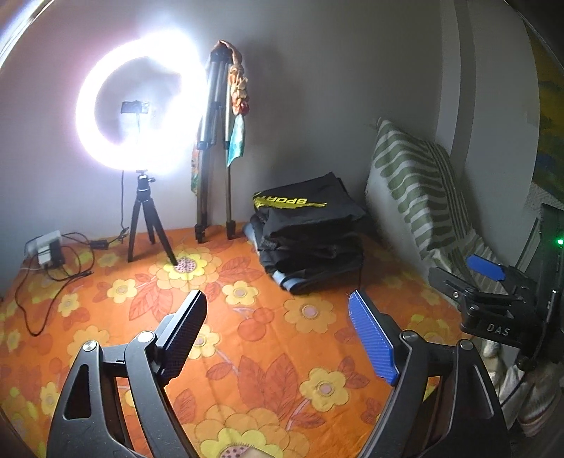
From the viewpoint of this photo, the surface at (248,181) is 24.3 in away.
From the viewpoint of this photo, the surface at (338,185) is 21.6 in away.
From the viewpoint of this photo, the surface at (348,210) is 18.1 in away.
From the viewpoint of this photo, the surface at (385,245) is 26.7 in away.
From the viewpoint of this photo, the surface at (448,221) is 26.5 in away.
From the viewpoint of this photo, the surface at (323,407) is 8.8 in away.
